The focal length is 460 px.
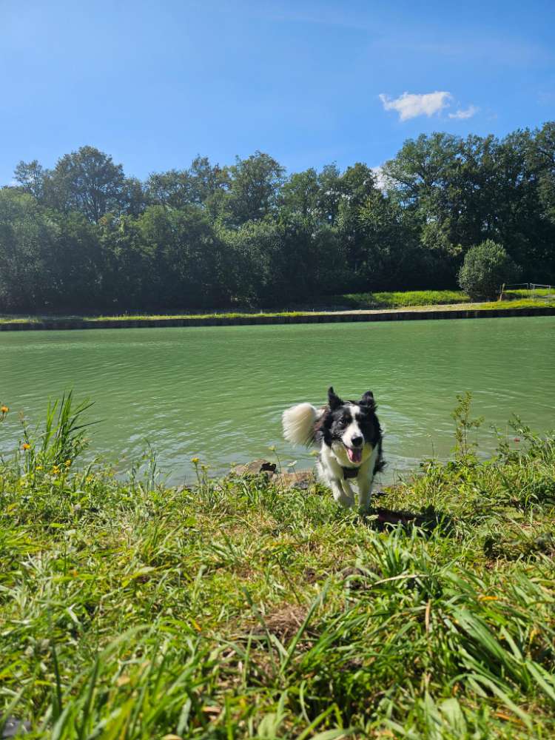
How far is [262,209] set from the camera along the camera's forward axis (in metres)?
61.2

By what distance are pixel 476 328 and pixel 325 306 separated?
20835mm

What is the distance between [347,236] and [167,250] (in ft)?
70.1

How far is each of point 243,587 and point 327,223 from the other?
178 feet

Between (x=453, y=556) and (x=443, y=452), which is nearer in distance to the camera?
(x=453, y=556)

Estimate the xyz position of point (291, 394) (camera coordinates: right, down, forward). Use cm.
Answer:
(30, 51, 939)

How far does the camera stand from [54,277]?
143 ft

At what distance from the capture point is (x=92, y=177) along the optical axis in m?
66.8

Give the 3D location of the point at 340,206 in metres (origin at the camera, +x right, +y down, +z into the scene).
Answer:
(7.67, -19.87, 55.19)

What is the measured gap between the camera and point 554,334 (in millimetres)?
19906

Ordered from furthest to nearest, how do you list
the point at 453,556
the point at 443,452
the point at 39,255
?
the point at 39,255
the point at 443,452
the point at 453,556

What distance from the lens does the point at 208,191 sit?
67.3m

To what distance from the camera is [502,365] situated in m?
12.4

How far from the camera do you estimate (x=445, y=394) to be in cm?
899

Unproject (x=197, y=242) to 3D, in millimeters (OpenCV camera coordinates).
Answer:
(-8223, -13074, 46625)

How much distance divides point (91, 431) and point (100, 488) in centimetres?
340

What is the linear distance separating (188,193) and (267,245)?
86.6 feet

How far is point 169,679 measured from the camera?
1.43m

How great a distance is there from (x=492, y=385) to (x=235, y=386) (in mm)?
5581

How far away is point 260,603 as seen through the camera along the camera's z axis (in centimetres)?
210

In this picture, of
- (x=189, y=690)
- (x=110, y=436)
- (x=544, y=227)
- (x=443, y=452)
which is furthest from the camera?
(x=544, y=227)

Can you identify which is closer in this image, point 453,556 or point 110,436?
point 453,556

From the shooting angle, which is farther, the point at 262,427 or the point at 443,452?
the point at 262,427
